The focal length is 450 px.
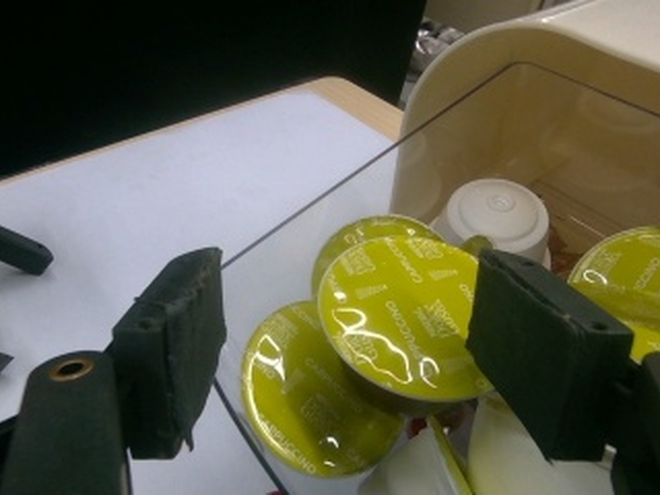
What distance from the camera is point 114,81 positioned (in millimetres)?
448

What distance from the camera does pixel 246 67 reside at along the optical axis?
0.545 meters

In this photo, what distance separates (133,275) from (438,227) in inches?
8.88

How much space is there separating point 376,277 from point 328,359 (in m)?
0.032

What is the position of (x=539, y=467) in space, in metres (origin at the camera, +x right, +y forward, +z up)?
(0.049, 0.108, -0.052)

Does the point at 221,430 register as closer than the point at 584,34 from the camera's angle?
No

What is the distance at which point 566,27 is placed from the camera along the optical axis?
0.361 ft

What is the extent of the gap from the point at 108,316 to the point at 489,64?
0.262 m

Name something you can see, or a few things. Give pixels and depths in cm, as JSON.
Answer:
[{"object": "white capsule", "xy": [493, 217], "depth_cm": 17.1}, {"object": "yellow-lidded coffee capsule", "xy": [401, 314], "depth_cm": 11.5}]

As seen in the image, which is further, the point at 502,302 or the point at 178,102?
the point at 178,102

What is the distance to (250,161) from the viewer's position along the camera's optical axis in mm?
419

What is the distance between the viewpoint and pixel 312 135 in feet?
1.514

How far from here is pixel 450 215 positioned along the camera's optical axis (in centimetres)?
17.9

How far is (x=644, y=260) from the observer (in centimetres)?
14.5

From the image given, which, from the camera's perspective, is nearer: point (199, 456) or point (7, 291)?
point (199, 456)

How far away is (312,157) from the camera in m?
0.432

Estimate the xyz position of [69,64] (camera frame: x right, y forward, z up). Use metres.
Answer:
(-0.251, 0.415, 0.175)

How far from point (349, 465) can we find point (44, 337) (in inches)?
9.37
